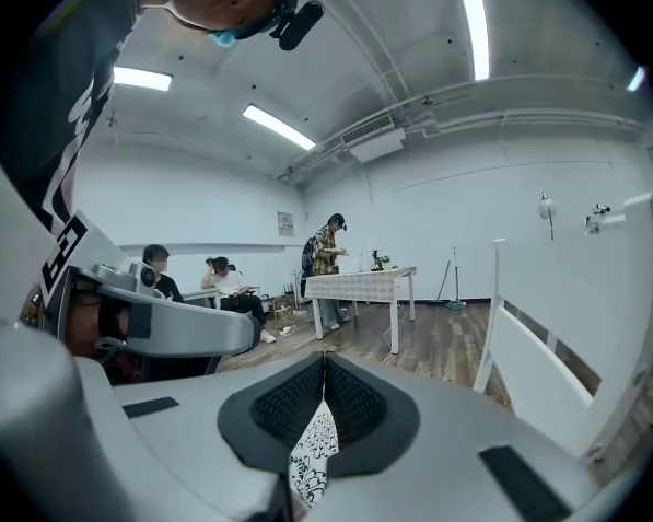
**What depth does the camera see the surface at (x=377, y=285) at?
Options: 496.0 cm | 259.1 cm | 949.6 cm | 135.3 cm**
135.3 cm

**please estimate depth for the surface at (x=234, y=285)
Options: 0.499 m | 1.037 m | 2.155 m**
2.155 m

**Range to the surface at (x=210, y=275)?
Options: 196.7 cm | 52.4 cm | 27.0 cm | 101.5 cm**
196.7 cm

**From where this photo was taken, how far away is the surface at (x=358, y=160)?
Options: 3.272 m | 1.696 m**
3.272 m

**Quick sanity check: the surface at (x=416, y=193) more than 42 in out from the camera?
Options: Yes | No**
Yes

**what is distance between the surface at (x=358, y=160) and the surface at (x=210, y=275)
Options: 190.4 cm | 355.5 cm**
355.5 cm

